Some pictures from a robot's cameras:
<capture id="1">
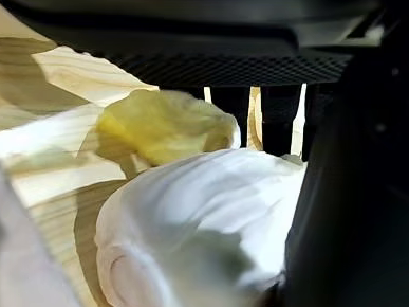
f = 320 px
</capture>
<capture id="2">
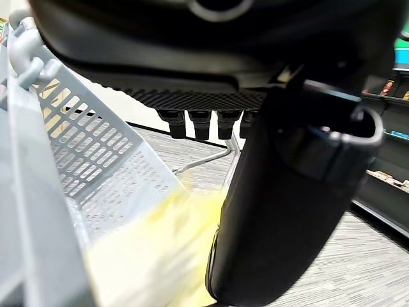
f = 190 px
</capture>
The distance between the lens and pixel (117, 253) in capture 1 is 9.1 centimeters.
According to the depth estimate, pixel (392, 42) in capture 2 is 4.7 centimeters from the camera.
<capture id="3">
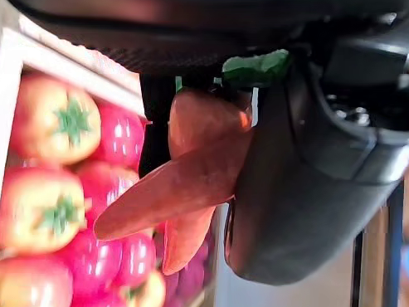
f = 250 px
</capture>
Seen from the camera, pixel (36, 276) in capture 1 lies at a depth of 6.6 centimeters.
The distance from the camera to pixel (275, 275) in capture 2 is 7.5 centimeters.
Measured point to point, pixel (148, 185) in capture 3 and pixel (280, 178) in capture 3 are 5.4 centimeters apart.
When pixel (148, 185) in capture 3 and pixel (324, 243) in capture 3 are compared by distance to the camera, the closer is pixel (324, 243) in capture 3.
